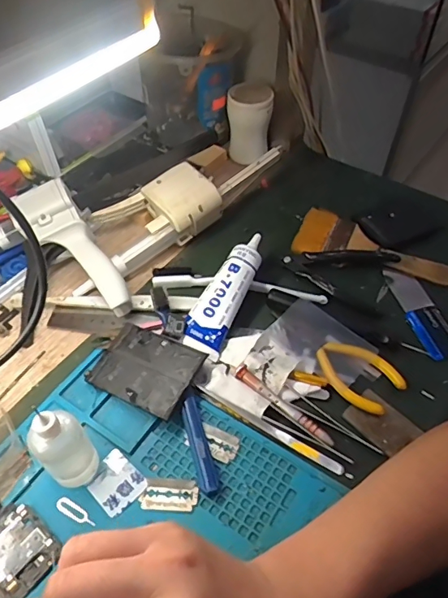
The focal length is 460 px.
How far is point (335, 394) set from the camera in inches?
15.10

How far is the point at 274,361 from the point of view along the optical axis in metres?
0.398

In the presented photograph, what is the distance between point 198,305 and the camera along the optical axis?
416mm

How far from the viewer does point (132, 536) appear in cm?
22.3

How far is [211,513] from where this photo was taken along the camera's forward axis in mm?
332

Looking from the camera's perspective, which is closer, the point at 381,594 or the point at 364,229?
the point at 381,594

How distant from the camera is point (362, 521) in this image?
0.265 m

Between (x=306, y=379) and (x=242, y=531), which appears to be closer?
(x=242, y=531)

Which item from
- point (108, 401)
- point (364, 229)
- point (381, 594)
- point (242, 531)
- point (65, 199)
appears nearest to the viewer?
point (381, 594)

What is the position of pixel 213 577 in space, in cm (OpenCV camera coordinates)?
(-0.5, 12.6, 21.1)

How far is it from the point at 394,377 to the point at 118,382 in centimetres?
23.1

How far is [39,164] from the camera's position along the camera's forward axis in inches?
21.48

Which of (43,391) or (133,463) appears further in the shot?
(43,391)

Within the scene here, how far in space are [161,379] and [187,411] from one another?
35mm

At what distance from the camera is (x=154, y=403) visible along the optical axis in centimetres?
36.7

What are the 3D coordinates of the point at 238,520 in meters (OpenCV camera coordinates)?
(0.010, 0.157, 0.329)

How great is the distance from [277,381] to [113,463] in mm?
145

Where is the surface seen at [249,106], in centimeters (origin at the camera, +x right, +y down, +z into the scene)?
(2.9, -22.1, 53.2)

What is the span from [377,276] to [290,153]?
0.689 ft

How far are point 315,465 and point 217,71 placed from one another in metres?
0.428

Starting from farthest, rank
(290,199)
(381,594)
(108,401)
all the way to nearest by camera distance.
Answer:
(290,199) → (108,401) → (381,594)

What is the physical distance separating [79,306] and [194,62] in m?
0.289

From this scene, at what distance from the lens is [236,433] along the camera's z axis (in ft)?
1.205
